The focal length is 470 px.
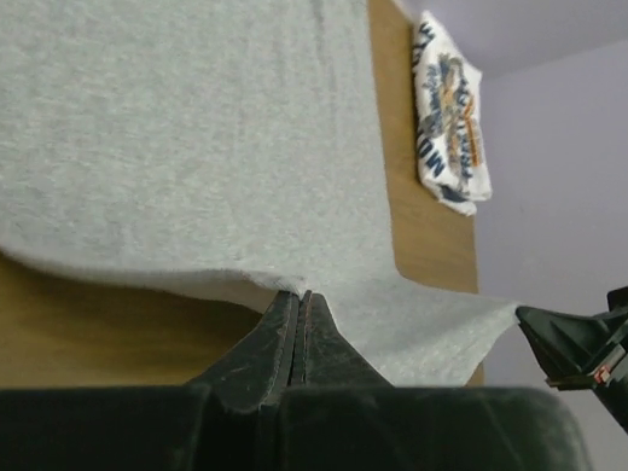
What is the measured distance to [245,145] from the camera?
379mm

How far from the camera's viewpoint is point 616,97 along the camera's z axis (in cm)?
78.8

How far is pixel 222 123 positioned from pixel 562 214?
0.675 m

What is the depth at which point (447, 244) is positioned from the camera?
726 millimetres

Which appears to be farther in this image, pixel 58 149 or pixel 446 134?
pixel 446 134

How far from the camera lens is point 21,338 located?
0.749ft

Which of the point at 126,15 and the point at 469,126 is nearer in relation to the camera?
the point at 126,15

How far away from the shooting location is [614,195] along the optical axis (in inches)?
30.30

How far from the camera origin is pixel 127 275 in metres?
0.265

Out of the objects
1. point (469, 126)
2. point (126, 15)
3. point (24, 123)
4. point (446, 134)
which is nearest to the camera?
point (24, 123)

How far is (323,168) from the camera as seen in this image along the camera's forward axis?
46.6cm

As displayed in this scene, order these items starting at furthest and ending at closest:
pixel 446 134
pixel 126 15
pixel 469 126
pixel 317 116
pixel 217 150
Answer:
pixel 469 126
pixel 446 134
pixel 317 116
pixel 217 150
pixel 126 15

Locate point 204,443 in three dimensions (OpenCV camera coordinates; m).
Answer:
(-0.009, 0.017, 0.038)

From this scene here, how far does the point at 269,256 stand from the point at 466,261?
512mm

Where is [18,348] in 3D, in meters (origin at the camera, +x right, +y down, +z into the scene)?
(-0.143, 0.055, 0.227)

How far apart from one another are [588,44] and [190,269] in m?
0.821

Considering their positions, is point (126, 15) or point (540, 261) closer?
point (126, 15)

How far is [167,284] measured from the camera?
0.276 metres

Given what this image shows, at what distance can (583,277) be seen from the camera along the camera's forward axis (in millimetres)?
778

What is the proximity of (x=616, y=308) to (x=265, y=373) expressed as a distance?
551 mm

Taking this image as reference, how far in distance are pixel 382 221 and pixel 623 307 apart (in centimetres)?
28.0

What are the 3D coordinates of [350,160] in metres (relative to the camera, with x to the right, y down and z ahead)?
(0.040, -0.081, 0.515)

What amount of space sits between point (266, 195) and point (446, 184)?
0.367 m
